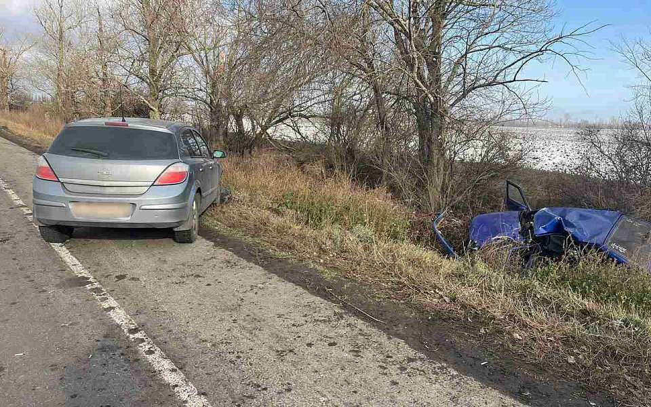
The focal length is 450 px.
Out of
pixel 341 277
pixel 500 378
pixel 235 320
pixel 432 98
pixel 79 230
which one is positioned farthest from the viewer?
pixel 432 98

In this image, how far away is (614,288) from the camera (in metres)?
4.46

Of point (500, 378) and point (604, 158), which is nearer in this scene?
point (500, 378)

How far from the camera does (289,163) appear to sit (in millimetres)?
13188

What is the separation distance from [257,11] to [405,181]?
4.92 metres

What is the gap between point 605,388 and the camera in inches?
123

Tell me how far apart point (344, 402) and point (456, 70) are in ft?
23.8

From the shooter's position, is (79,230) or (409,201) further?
(409,201)

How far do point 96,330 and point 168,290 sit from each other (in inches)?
37.4

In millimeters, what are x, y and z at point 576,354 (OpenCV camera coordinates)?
(1972, 1188, 3508)

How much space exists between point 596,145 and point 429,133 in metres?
3.81

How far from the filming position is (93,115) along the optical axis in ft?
63.6

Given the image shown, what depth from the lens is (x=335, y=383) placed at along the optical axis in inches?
122

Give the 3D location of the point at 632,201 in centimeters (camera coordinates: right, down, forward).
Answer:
(563, -3, 818)

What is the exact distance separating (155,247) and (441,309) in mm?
3832

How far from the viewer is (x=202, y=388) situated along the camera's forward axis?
9.74 ft

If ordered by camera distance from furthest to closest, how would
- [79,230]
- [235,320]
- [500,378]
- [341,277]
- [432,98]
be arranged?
[432,98]
[79,230]
[341,277]
[235,320]
[500,378]

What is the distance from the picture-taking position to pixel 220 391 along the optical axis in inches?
116

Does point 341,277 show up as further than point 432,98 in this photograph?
No

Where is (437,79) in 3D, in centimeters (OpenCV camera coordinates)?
(217, -240, 860)

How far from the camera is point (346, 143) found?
12.0 m

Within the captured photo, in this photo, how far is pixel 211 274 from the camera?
5113 millimetres

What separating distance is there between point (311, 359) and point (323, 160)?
30.5 ft
